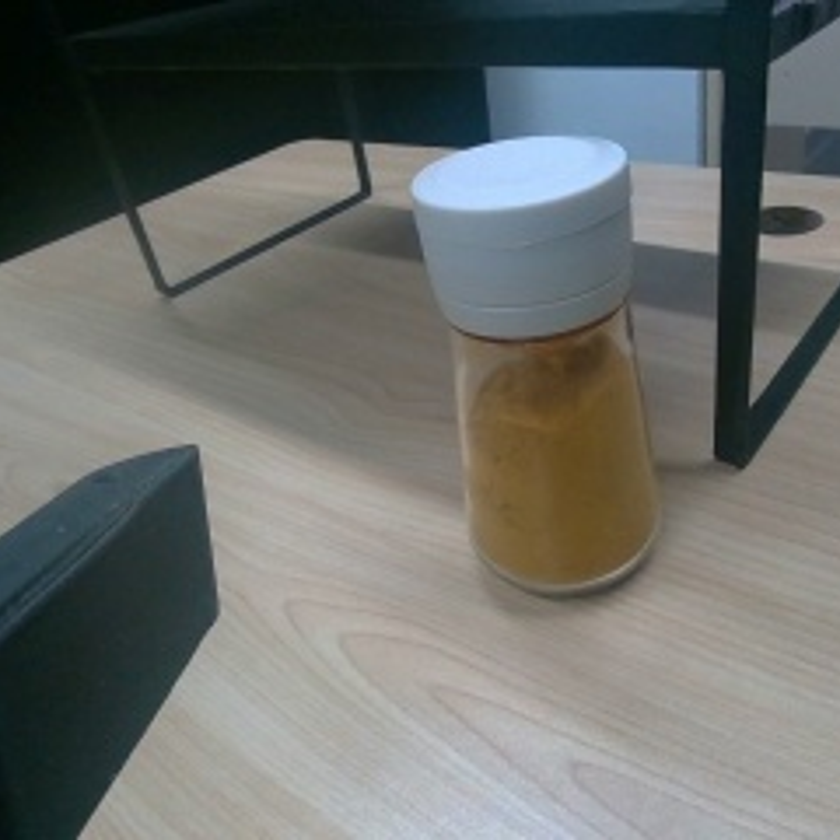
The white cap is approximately 58 millimeters in width.
